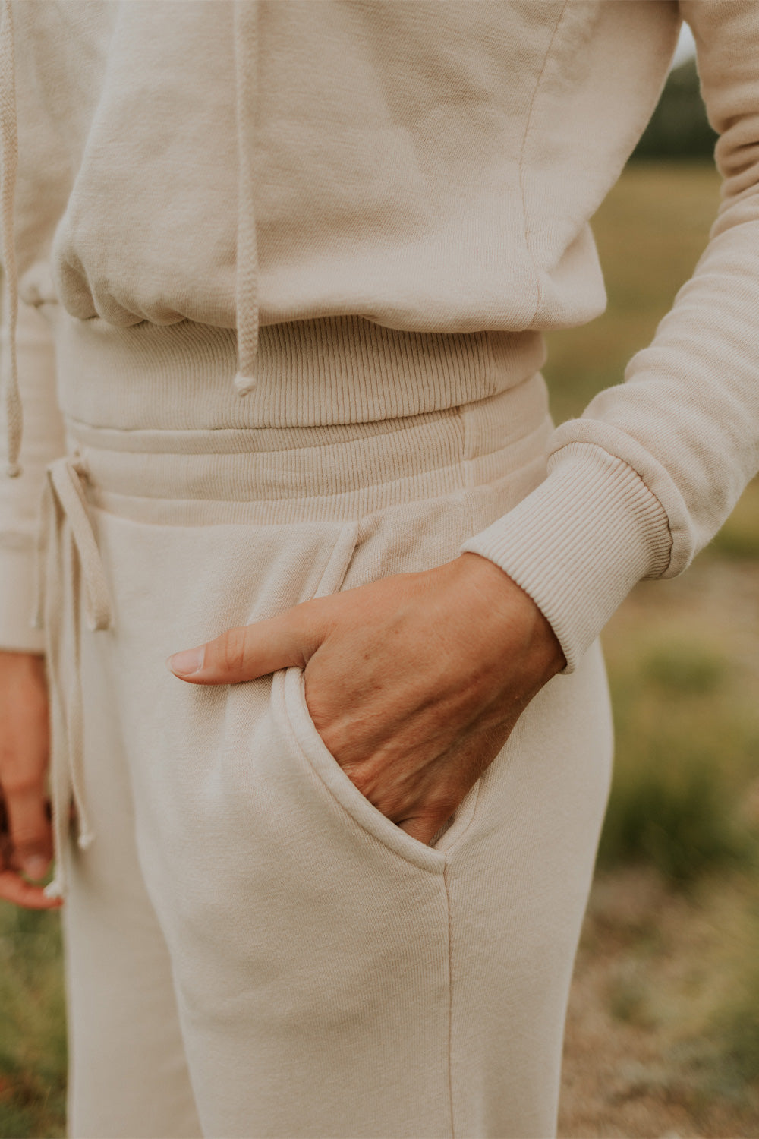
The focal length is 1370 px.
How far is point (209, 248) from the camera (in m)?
0.63
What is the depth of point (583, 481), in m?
0.66
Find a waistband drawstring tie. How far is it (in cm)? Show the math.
Pixel: (63, 640)
Opposite edges: (59, 897), (70, 455)
Size in pixels = √((70 - 59)² + (897 - 455)²) = 442 px
Physical size ≈ 25.8 cm
Distance from the camera = focal length · physical size / size in pixels = 1370 · 25.8 / 442 = 80.0 cm
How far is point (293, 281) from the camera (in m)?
0.64
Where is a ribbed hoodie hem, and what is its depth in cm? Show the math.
Pixel: (285, 373)
Opposite edges: (59, 377), (540, 367)
Size in pixels = √((540 - 59)² + (377 - 367)²) = 481 px
Physical size ≈ 24.2 cm
Distance from the camera = focal length · physical size / size in pixels = 1370 · 24.2 / 481 = 68.9 cm
